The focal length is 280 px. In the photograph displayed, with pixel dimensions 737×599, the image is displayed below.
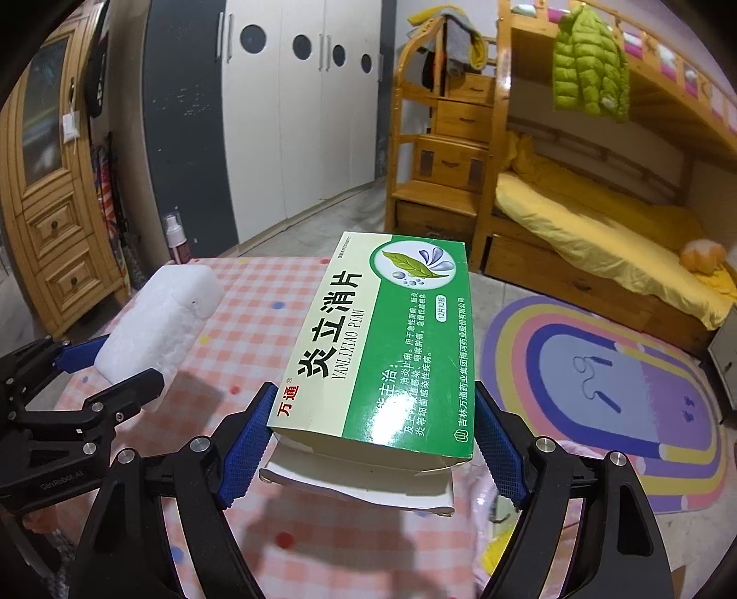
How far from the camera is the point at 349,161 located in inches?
74.99

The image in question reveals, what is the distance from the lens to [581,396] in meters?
0.701

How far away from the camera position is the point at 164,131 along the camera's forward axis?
2.200 ft

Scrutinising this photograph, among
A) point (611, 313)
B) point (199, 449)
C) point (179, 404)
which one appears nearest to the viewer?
point (199, 449)

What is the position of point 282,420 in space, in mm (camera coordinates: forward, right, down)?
(92, -32, 38)

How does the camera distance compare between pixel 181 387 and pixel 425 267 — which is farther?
pixel 181 387

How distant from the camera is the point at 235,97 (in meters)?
0.875

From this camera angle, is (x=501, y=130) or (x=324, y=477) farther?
(x=501, y=130)

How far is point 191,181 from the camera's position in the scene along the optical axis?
89.7 cm

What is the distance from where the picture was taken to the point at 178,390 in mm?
224

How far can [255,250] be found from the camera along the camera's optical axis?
1.365 meters

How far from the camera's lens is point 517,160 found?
4.939 feet

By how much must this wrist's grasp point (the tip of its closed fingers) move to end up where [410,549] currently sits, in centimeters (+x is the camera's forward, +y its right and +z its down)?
(0.9, 2.4, 11.9)

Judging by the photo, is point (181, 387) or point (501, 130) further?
point (501, 130)

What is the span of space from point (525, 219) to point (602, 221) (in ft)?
2.091

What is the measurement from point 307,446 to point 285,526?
0.108 meters

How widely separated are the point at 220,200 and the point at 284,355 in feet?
3.752

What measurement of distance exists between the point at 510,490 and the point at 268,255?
143.6 centimetres

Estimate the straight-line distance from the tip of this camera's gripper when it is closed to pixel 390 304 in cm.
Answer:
4.1

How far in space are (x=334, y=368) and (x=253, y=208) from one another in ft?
4.694

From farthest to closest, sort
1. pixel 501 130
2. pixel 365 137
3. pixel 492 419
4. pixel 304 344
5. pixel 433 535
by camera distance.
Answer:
pixel 365 137 → pixel 501 130 → pixel 433 535 → pixel 304 344 → pixel 492 419

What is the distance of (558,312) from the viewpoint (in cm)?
103.2

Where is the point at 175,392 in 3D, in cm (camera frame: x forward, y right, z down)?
(22.1, -19.2, 7.7)

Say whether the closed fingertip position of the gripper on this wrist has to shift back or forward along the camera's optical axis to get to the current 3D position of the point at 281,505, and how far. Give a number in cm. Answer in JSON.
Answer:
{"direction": "forward", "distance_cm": 2.8}

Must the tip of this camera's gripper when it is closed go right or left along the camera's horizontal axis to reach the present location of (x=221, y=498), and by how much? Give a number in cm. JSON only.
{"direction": "left", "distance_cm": 4.1}

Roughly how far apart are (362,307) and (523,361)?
0.871 m

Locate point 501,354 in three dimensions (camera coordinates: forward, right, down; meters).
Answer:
(0.854, 0.421, 0.132)
